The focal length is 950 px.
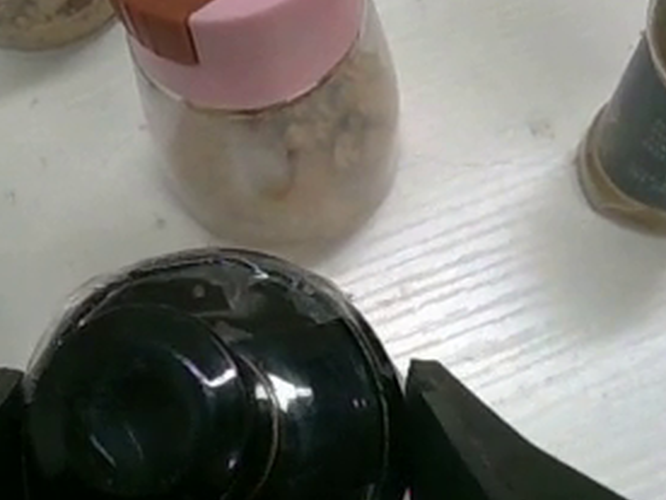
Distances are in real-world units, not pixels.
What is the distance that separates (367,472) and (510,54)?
17.0 cm

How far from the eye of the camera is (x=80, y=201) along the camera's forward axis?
26.1 cm

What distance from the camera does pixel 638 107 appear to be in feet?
0.669

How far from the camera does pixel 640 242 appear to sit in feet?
0.817

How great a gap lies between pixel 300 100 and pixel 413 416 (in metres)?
0.078

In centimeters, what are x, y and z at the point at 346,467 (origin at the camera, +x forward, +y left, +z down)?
(12.3, -0.2, 2.8)

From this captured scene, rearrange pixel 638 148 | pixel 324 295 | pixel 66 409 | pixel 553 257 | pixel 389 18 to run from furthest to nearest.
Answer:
pixel 389 18, pixel 553 257, pixel 638 148, pixel 324 295, pixel 66 409

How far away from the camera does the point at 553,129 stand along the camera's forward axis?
0.259 meters

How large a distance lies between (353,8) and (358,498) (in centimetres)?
9.1

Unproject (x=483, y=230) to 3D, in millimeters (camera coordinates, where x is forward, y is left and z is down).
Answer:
(252, -39, -5)

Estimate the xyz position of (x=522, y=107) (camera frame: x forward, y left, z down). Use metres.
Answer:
(0.261, -0.050, -0.038)

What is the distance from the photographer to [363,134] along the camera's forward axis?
219mm

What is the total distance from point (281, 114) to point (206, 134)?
0.060ft

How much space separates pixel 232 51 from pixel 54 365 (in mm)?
66

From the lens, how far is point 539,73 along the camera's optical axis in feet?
0.867

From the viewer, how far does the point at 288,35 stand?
16.2cm

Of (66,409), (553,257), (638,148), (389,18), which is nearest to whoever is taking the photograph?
(66,409)

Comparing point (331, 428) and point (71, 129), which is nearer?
point (331, 428)

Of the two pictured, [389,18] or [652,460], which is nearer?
[652,460]

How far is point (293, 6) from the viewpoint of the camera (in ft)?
0.514

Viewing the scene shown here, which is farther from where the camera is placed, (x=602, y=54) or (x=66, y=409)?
(x=602, y=54)

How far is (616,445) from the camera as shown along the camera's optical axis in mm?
235

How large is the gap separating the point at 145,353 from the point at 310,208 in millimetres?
122
